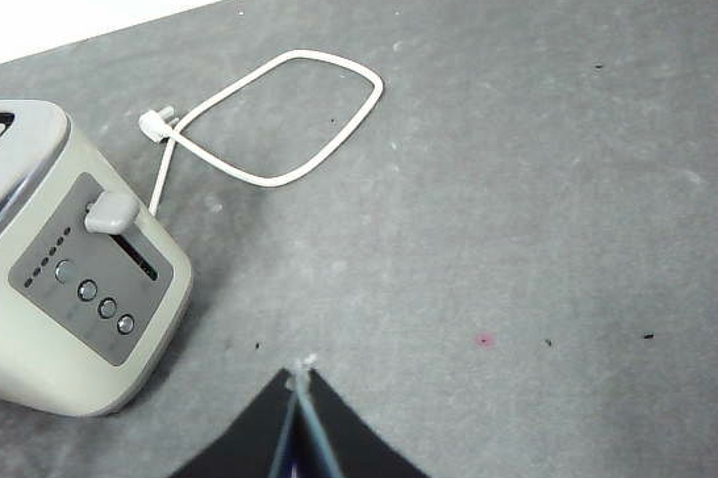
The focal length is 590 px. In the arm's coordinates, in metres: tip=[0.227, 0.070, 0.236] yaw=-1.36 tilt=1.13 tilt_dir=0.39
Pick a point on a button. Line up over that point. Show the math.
Button: at (88, 289)
Where the gripper would land: below the picture
Offset right in the picture ≈ -0.186 m
Offset up in the picture ≈ 0.163 m
Picture right, in the arm's axes = (cos(yaw), sin(yaw)) = (cos(-1.36), sin(-1.36)) = (0.209, -0.978)
Picture up, in the arm's axes = (-sin(yaw), cos(yaw)) = (0.978, 0.209)
Move = offset right × picture right + offset up × picture up = -0.186 × (0.209, -0.978) + 0.163 × (0.978, 0.209) = (0.121, 0.216) m
Target = tip + move = (0.227, 0.070) + (0.121, 0.216) = (0.348, 0.286) m
Distance to move = √(0.121² + 0.216²) = 0.248 m
Lined up before moving (within 0.02 m)? 0.248 ≥ 0.02, so no
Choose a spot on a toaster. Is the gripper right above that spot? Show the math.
Toaster: at (29, 272)
Where the gripper would land: below the picture
Offset right in the picture ≈ -0.193 m
Offset up in the picture ≈ 0.148 m
Picture right, in the arm's axes = (cos(yaw), sin(yaw)) = (cos(-1.36), sin(-1.36)) = (0.209, -0.978)
Picture up, in the arm's axes = (-sin(yaw), cos(yaw)) = (0.978, 0.209)
Move = offset right × picture right + offset up × picture up = -0.193 × (0.209, -0.978) + 0.148 × (0.978, 0.209) = (0.104, 0.220) m
Target = tip + move = (0.227, 0.070) + (0.104, 0.220) = (0.331, 0.290) m
Distance to move = √(0.104² + 0.220²) = 0.243 m
Lined up (within 0.02 m)? 0.243 ≥ 0.02, so no
